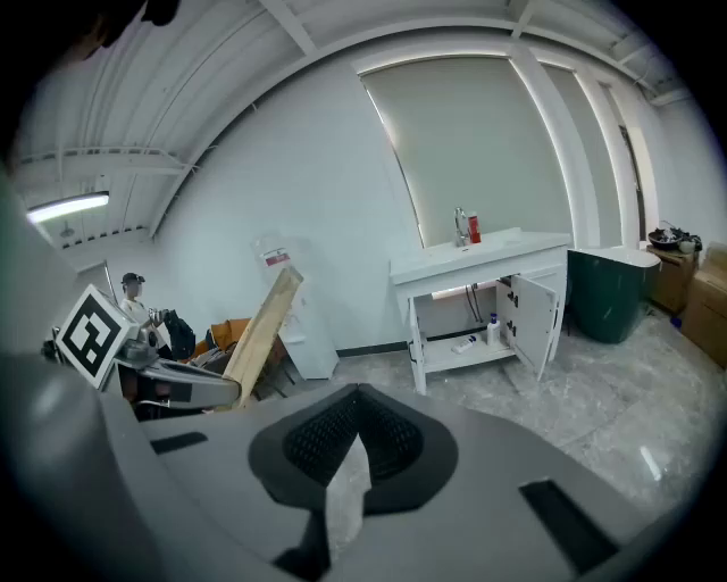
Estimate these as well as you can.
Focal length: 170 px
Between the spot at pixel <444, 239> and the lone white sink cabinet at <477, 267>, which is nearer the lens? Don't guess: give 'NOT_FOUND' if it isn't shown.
The lone white sink cabinet at <477, 267>
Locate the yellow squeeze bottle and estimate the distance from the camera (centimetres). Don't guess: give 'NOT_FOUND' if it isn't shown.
NOT_FOUND
